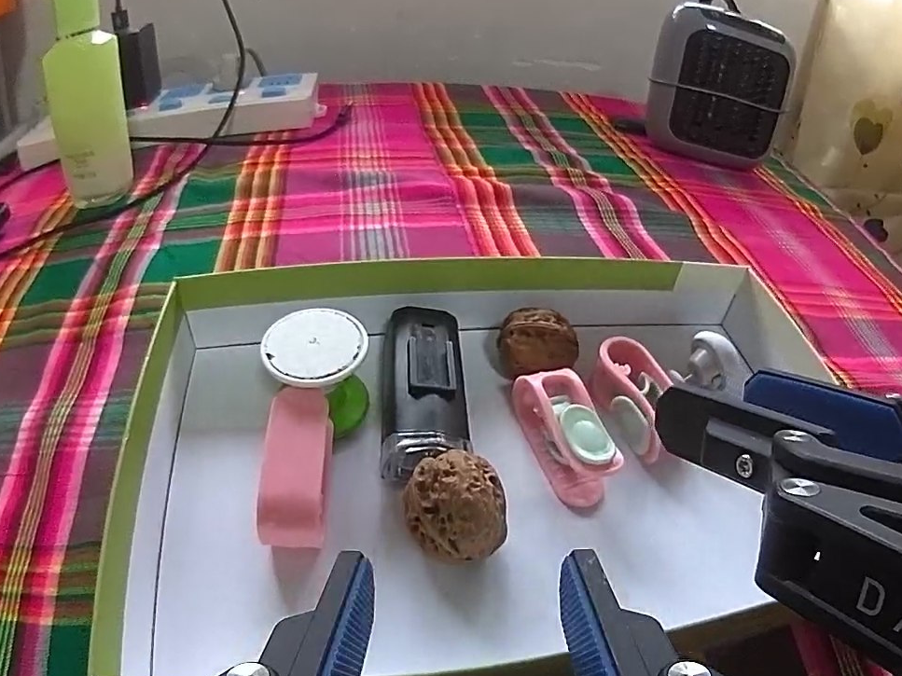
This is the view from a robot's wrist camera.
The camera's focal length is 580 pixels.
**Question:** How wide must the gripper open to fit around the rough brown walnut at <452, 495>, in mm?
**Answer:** 28

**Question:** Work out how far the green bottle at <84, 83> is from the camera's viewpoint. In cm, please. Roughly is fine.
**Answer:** 24

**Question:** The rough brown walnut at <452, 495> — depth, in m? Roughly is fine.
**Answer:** 0.15

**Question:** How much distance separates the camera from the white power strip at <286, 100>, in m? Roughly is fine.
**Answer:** 0.36

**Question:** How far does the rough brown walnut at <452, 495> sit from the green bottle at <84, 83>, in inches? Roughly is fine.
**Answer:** 13

